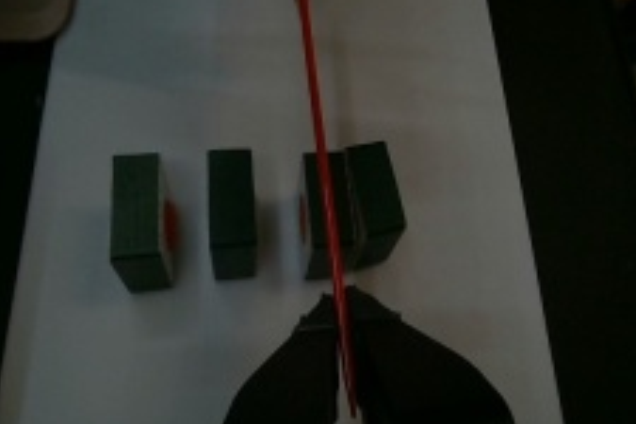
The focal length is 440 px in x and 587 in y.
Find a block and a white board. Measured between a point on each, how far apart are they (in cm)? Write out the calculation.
Block: at (233, 196), depth ≈ 17.6 cm
White board: at (182, 43), depth ≈ 23.9 cm
Offset across the image ≈ 8.1 cm
Depth offset = 23.9 − 17.6 = 6.3 cm
Distance = √(offset across the image² + depth offset²) = √(8.1² + 6.3²) = 10.3 cm
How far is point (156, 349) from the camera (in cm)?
19.3
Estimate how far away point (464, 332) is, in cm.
21.6
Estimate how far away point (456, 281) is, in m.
0.223
